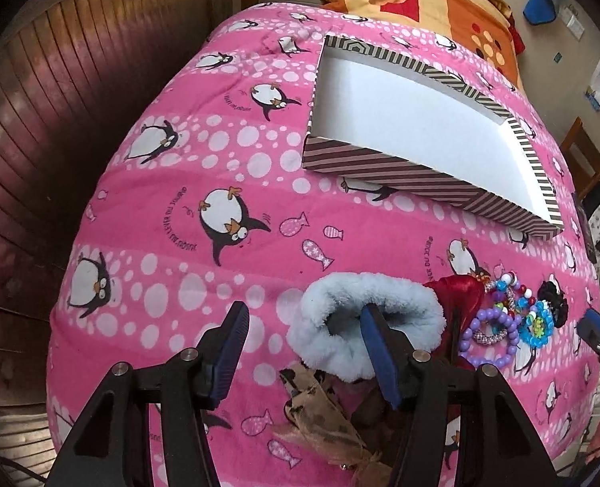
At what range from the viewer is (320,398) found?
107mm

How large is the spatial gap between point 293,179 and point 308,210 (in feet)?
0.094

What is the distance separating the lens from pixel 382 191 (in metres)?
0.189

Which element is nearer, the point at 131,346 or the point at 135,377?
the point at 135,377

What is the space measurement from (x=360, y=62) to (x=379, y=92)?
2.97 inches

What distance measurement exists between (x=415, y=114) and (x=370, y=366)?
27.0 centimetres

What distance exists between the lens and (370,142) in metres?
0.208

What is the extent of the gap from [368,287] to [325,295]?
0.073 ft

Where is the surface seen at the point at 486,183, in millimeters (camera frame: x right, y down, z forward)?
(211, -70, 216)

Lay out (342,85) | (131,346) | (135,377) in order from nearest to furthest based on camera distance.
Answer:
1. (135,377)
2. (131,346)
3. (342,85)

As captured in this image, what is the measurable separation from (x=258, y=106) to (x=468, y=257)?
0.772ft

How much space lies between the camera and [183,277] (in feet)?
0.469

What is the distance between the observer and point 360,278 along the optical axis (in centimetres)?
11.9

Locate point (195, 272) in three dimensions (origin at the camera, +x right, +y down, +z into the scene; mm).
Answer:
(-66, 18, 145)

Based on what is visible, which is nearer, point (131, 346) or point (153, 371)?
point (153, 371)

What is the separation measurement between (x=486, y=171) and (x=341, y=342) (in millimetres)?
271

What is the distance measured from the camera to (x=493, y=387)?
5.1 cm

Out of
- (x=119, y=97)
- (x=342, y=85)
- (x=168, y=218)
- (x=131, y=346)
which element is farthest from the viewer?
(x=119, y=97)

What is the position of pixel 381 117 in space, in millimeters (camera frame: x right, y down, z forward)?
(85, -132, 225)

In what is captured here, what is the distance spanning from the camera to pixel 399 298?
113 millimetres

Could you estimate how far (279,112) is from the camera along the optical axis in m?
0.209

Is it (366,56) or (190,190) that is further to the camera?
(366,56)

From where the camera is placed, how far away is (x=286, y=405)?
11.2 cm
